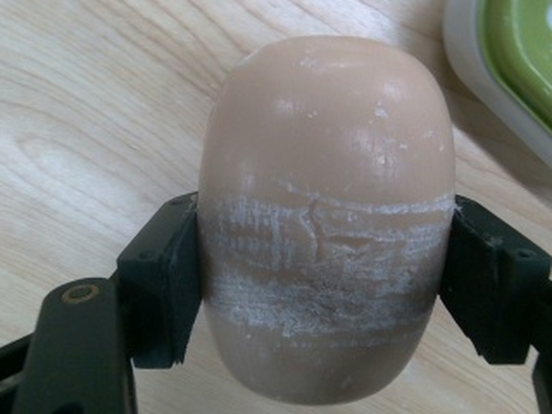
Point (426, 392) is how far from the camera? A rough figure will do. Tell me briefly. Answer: In camera coordinates, point (426, 392) has a depth of 16cm.
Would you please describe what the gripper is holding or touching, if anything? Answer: The gripper's black jaws are holding a smooth, peach-coloured oval object that looks like a bar of soap.
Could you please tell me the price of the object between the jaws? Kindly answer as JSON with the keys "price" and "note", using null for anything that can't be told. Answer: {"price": null, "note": "The price can't be told from the photo."}
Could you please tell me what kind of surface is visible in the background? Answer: A light wood-grain surface
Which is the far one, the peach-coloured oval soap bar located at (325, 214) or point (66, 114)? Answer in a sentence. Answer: Of the peach-coloured oval soap bar located at (325, 214) and point (66, 114), the more distant from the viewpoint is point (66, 114).
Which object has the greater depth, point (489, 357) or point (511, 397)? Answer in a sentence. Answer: Comparing how far point (489, 357) and point (511, 397) are from the camera, the farther is point (511, 397).
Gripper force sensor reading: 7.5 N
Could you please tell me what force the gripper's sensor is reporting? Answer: The gripper's force sensor is reporting 7.5 N.
